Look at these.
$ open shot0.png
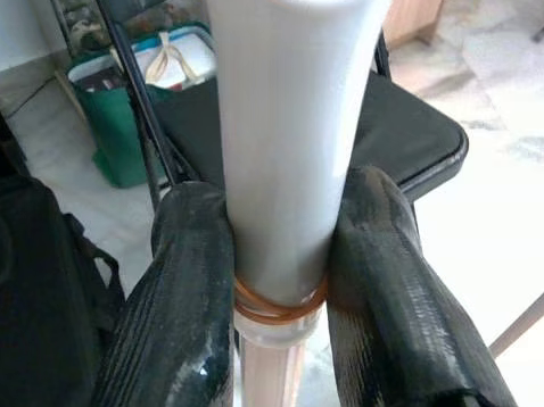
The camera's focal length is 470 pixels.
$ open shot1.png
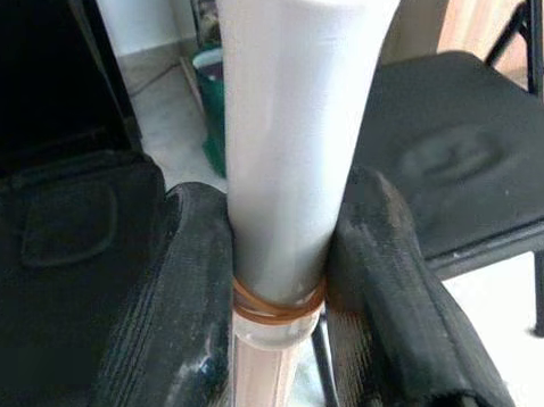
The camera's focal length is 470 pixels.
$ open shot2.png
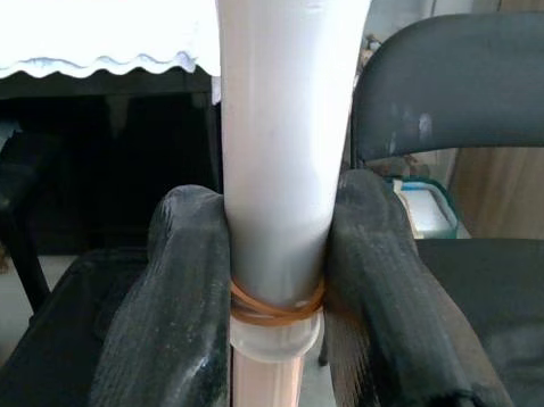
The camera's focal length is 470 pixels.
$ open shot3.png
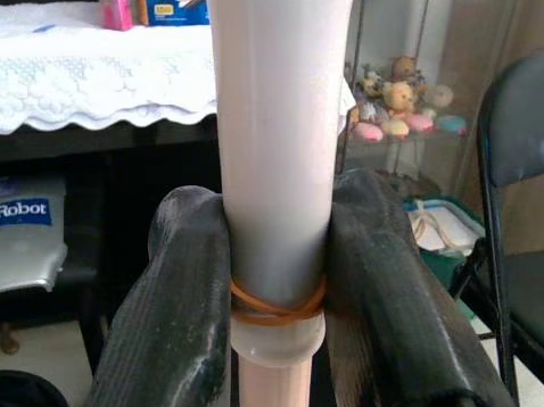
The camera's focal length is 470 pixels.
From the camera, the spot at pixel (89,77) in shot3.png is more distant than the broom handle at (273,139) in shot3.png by 49.9 centimeters.
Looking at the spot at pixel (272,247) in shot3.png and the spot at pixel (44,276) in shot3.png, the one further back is the spot at pixel (44,276) in shot3.png.
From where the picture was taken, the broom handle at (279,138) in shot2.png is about 7.0 centimeters away.
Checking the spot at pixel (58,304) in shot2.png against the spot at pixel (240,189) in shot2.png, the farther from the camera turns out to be the spot at pixel (58,304) in shot2.png.
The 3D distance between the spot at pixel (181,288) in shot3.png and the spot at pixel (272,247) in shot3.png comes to 2.1 centimeters.
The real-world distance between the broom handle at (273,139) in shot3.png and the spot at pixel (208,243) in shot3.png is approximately 2.1 centimeters.
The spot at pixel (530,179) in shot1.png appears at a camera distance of 59.9 centimeters.
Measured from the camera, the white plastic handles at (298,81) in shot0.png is 6.1 centimeters away.
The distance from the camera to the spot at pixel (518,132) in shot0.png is 126.3 centimeters.
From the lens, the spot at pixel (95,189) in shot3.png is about 79.5 centimeters away.
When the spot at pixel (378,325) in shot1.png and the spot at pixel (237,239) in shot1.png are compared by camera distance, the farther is the spot at pixel (237,239) in shot1.png.
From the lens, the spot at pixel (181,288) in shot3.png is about 6.7 centimeters away.
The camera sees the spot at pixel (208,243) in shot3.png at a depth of 7.8 centimeters.
